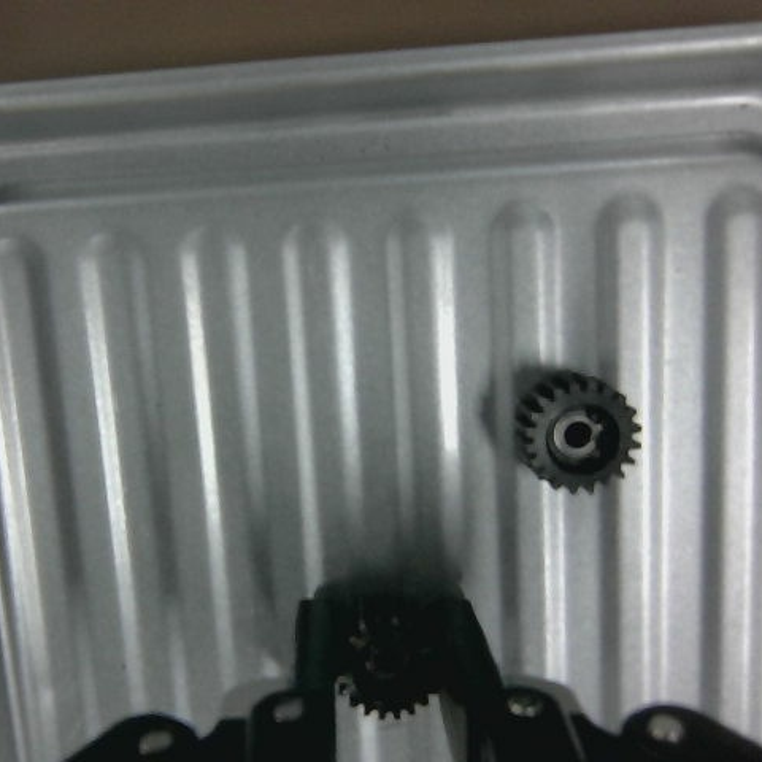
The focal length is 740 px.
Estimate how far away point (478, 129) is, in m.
0.140
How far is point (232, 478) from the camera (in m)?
0.154
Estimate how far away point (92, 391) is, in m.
0.153
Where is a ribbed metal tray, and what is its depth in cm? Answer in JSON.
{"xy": [197, 332], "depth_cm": 15.0}
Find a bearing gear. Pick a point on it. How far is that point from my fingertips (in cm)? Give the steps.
Where the fingertips would meet: at (385, 648), depth ~ 16.0 cm
Bearing gear: at (575, 421), depth ~ 13.7 cm
Ahead = object depth - fingertip depth = 13.7 - 16.0 = -2.3 cm
Right of the fingertips ~ 3.4 cm
Down from the fingertips ~ -5.1 cm
Straight-line distance = sqrt(ahead**2 + right**2 + down**2) = sqrt((-2.3)**2 + 3.4**2 + (-5.1)**2) = 6.5 cm
